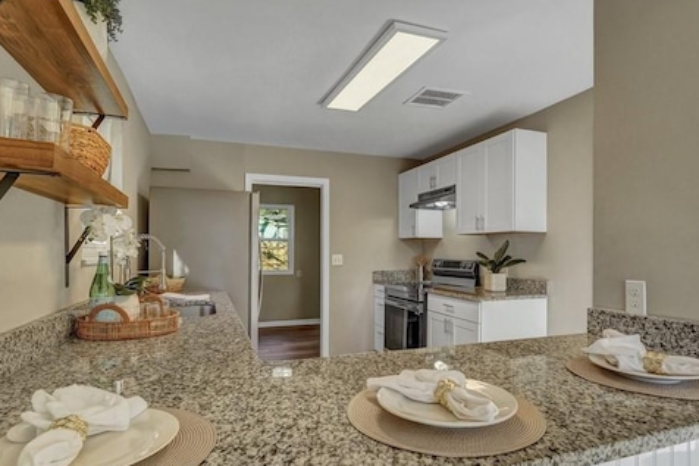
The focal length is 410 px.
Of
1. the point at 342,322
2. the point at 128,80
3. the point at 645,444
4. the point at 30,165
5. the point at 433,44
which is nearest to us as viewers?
the point at 645,444

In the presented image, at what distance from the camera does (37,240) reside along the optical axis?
129 centimetres

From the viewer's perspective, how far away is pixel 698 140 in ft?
3.95

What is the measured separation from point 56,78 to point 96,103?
0.61 feet

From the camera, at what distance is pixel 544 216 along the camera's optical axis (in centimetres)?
305

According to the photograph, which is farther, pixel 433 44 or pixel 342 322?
pixel 342 322

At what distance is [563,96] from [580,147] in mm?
379

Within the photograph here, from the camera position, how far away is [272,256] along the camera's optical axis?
7.04 meters

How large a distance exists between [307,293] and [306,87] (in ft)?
15.7

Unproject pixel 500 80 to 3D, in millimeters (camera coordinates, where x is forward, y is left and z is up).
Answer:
(2560, -950, 954)

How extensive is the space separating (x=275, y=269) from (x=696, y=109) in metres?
6.32

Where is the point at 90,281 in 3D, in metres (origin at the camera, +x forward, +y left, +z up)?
(1.89, 1.18, -0.23)

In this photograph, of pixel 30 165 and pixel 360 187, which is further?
pixel 360 187

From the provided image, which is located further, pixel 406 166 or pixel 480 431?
pixel 406 166

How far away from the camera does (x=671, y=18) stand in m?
1.30

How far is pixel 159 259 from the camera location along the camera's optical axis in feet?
10.3

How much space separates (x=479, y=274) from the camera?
3.76m

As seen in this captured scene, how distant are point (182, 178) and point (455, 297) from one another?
275 cm

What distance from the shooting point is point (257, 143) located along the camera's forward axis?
4166 millimetres

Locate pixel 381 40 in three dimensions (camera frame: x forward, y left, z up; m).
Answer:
(2.04, -0.16, 0.94)

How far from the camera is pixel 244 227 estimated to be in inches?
129

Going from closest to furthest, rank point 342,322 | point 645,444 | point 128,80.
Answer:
point 645,444 → point 128,80 → point 342,322

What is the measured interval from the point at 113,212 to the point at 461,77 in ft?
6.73
